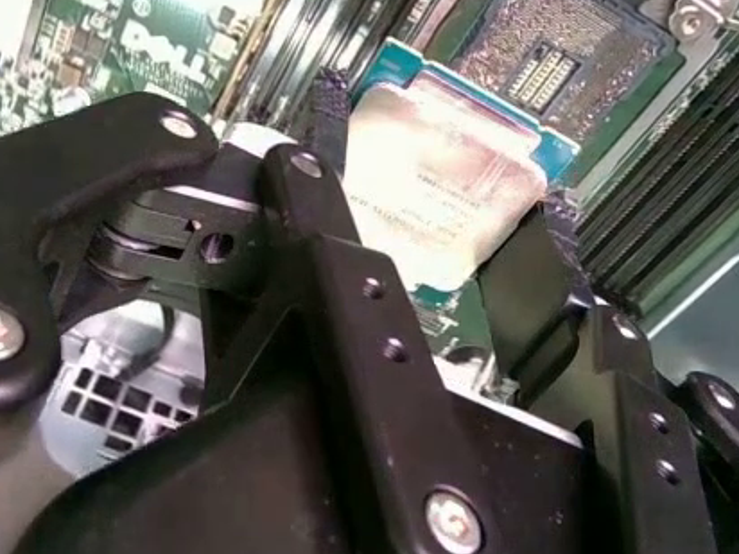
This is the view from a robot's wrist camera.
* **the cpu located at column 433, row 194 camera depth:** 5.7 inches
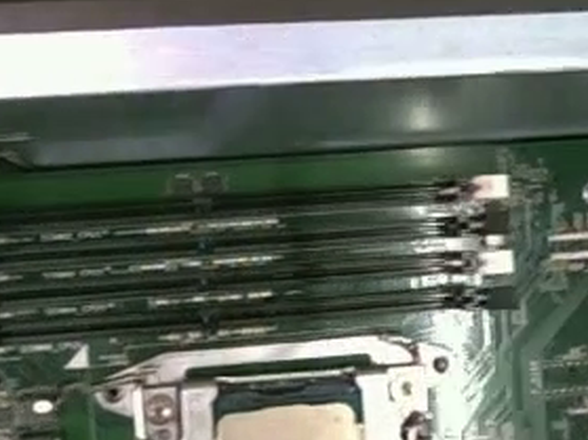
* **point column 258, row 438 camera depth:** 8.9 inches
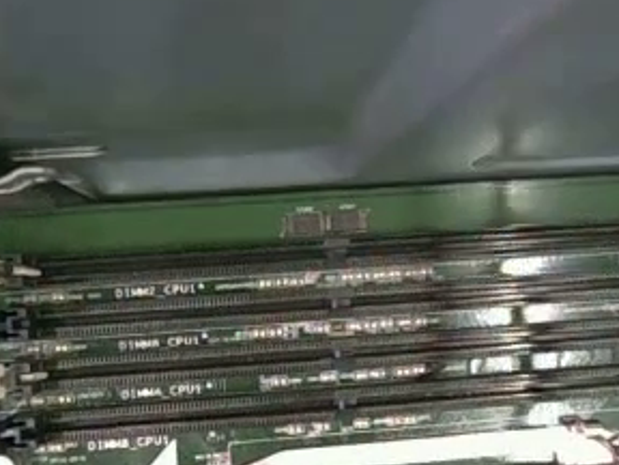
* **point column 484, row 403 camera depth:** 7.0 inches
